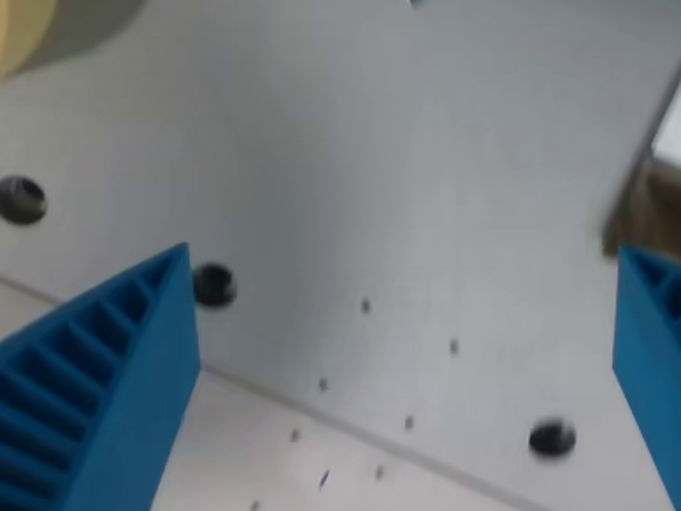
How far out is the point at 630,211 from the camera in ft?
1.168

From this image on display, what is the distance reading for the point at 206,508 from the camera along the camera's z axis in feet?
1.378

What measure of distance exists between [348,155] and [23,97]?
0.353 feet

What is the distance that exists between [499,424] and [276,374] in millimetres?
86

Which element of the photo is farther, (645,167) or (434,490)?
(434,490)

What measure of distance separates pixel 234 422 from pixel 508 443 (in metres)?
0.104

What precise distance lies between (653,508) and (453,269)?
13.0cm

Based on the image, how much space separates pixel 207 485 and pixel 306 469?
0.127 feet

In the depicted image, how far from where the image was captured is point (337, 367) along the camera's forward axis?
392 millimetres

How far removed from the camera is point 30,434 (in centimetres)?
11.2

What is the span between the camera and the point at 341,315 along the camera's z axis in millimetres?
383

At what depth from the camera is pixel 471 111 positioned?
13.78 inches

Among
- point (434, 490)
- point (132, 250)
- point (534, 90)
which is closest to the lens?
point (534, 90)

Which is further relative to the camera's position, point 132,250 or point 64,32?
point 132,250

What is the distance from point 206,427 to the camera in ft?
1.328

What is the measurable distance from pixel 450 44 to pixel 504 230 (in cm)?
6.8

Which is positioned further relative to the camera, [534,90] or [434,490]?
[434,490]

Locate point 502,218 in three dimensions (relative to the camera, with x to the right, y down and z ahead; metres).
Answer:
(0.056, -0.013, 0.365)

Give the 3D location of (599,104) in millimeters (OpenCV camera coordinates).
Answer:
(86, -50, 347)

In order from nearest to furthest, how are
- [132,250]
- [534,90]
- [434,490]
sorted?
1. [534,90]
2. [132,250]
3. [434,490]

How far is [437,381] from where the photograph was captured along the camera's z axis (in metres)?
0.392

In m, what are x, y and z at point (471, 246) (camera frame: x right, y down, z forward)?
(0.046, -0.003, 0.370)

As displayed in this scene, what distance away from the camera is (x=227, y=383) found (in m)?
0.397
